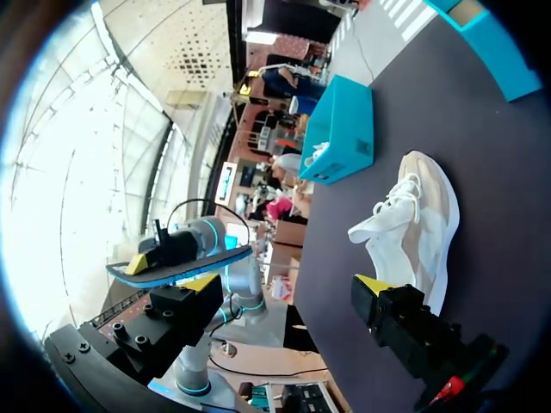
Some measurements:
[INFO] the point at [195, 127] camera distance: 17.0 feet.
[INFO] the point at [137, 168] camera distance: 12.7 feet.
[INFO] the point at [201, 79] camera distance: 14.7 feet.
[INFO] the point at [301, 226] camera distance: 10.8 feet.
